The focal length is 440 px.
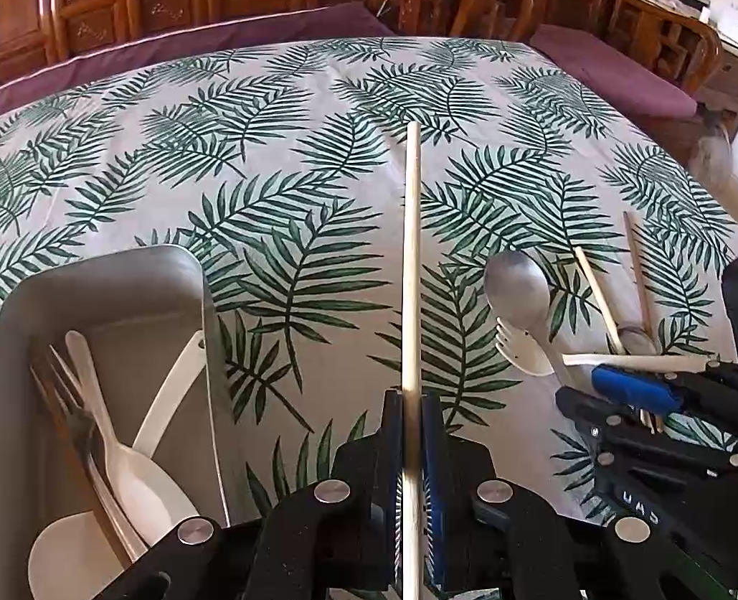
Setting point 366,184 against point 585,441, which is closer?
point 585,441

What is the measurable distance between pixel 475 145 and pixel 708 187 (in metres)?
1.572

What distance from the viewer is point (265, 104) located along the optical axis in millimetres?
408

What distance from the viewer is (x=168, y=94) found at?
0.425 m

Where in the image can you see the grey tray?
(91, 281)

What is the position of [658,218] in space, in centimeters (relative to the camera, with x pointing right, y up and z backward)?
(26.6, 7.6, -33.9)

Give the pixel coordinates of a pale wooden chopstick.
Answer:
(412, 238)

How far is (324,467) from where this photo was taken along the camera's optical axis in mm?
195

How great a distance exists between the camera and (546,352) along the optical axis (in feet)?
0.794

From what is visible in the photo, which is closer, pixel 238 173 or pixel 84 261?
pixel 84 261

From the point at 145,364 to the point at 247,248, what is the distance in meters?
0.099

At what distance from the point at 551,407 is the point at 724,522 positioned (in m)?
0.131

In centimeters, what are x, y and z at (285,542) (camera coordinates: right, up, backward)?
(-1.5, -4.1, -6.6)

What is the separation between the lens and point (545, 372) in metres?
0.234

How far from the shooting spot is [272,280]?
0.265m

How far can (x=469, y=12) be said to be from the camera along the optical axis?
634 millimetres

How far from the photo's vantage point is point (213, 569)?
0.061 meters

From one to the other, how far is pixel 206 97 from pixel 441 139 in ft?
0.837

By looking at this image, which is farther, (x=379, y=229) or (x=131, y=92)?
(x=131, y=92)
